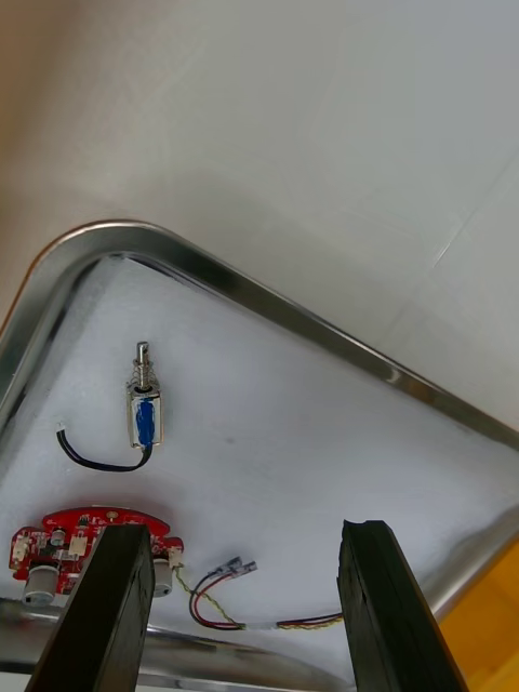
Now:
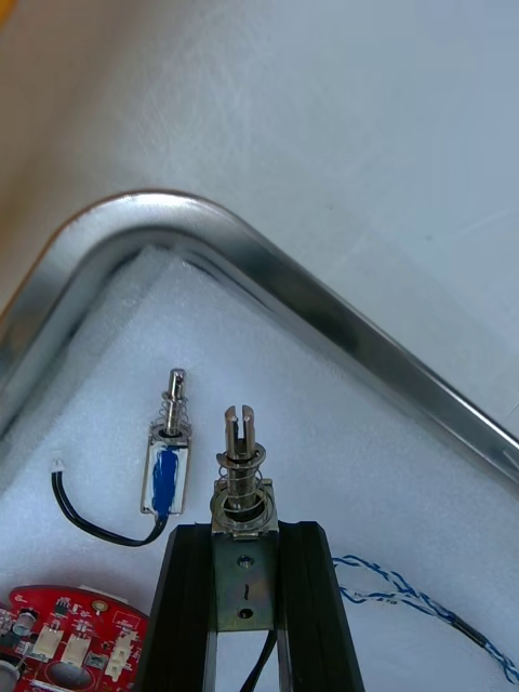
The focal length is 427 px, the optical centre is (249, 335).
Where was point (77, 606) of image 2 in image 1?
[95, 518]
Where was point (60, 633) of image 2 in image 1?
[85, 538]
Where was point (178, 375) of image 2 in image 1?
[143, 347]
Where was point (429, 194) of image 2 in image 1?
[318, 181]
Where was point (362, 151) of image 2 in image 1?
[262, 154]
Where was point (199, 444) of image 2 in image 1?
[166, 392]
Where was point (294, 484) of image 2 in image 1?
[241, 409]
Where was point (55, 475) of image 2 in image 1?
[59, 433]
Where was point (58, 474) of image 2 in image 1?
[62, 432]
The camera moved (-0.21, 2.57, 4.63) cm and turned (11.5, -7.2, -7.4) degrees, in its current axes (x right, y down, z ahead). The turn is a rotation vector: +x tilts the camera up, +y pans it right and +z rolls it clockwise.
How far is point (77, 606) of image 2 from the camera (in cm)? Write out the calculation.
Same point in image 1: (95, 518)
Lens distortion: small
With the camera's turn undone = (95, 518) rotated by (-11.5, 7.2, 7.4) degrees = (111, 599)
Disparity in x = 111 - 77 = 34 px
Pixels from centre = 111 - 249 = -138 px
Depth = (focal length * move right - pixels from centre * move ahead) / disparity = (427 * (-0.21) - (-138) * 4.63) / 34 = (-89.67 - (-638.94)) / 34 = 549.27 / 34 = 16.2 cm
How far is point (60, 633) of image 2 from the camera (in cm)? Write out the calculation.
Same point in image 1: (85, 538)
Lens distortion: small
With the camera's turn undone = (85, 538) rotated by (-11.5, 7.2, 7.4) degrees = (97, 620)
Disparity in x = 97 - 60 = 37 px
Pixels from centre = 97 - 249 = -152 px
Depth = (focal length * move right - pixels from centre * move ahead) / disparity = (427 * (-0.21) - (-152) * 4.63) / 37 = (-89.67 - (-703.76)) / 37 = 614.09 / 37 = 16.6 cm
